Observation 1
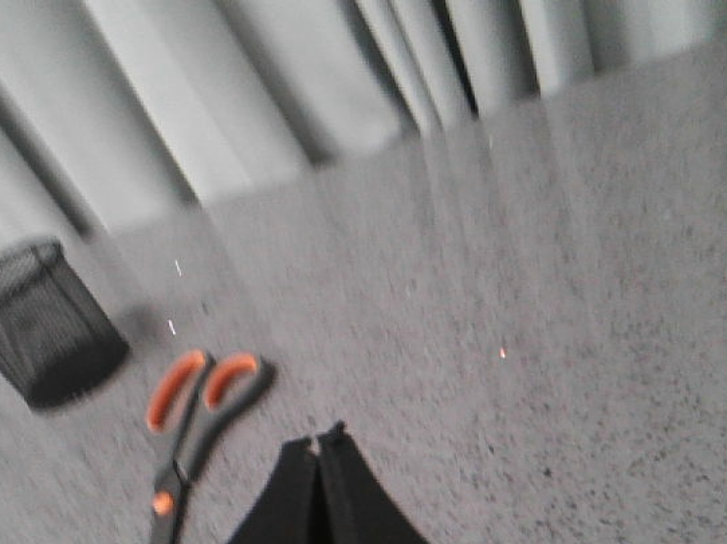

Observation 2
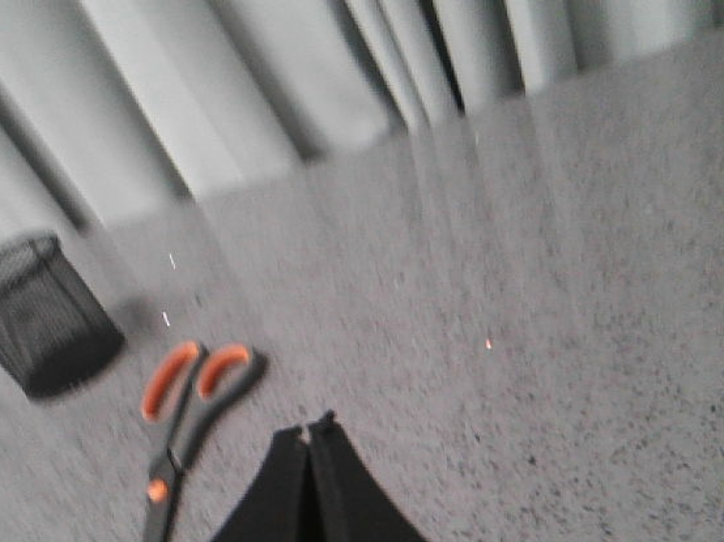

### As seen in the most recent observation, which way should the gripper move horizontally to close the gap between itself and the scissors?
left

